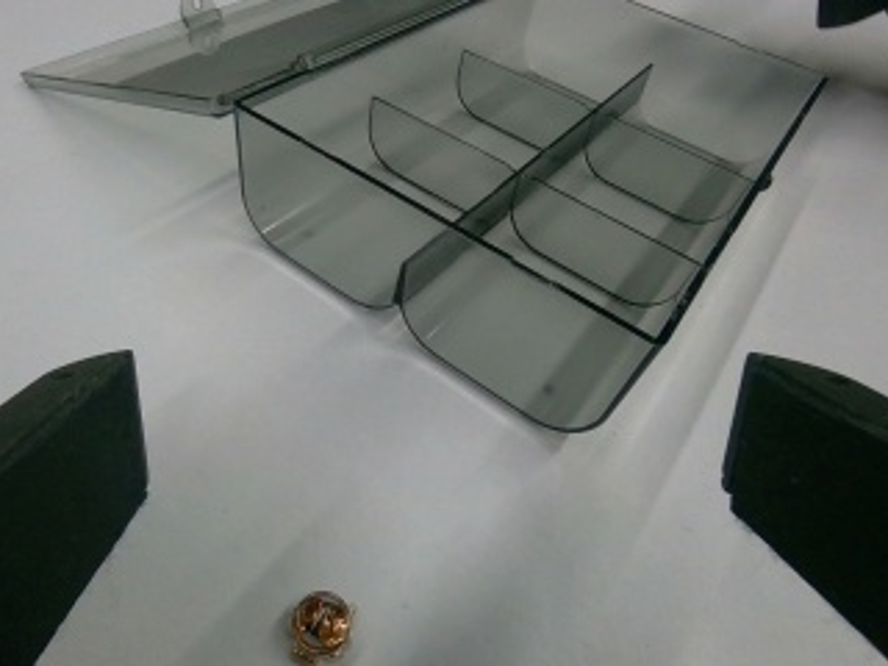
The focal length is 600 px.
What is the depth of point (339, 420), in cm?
15.6
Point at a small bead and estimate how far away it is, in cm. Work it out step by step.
Location: (323, 622)
Edge pixels: (289, 628), (351, 628)
Size in pixels = 351 - 289 = 62 px
Actual size ≈ 1.2 cm
Distance = focal length × actual size / size in pixels = 600 × 1.2 / 62 = 11.6 cm
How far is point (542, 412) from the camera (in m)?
0.157
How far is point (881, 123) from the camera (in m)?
0.309
